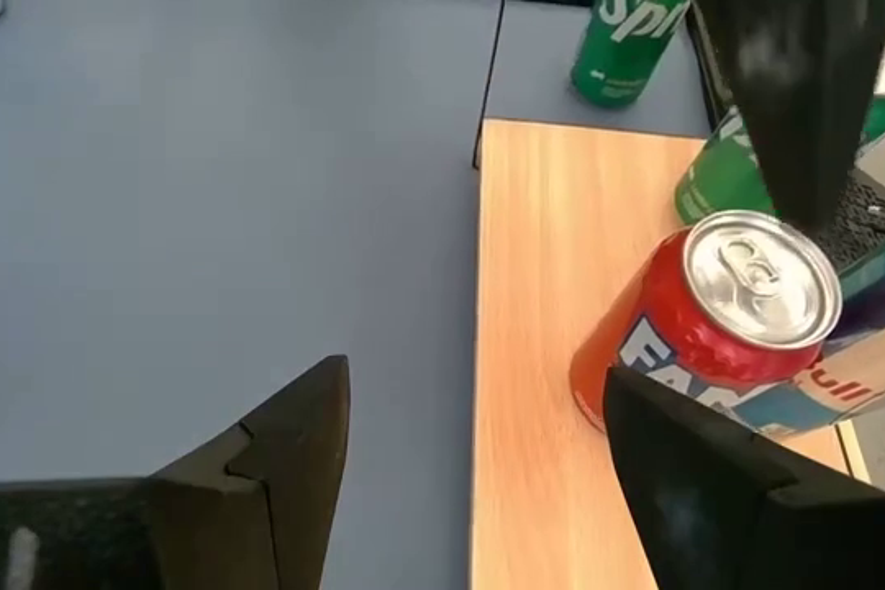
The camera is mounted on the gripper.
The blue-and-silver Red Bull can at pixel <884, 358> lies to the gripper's right.
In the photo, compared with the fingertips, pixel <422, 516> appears lower.
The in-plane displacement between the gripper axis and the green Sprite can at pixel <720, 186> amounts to 14.7 cm to the right and 1.0 cm up.
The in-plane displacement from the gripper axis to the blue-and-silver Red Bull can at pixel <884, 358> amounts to 15.4 cm to the right and 3.3 cm down.
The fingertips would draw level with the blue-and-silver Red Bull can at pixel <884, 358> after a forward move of 7.9 cm.
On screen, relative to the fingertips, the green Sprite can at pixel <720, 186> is higher.
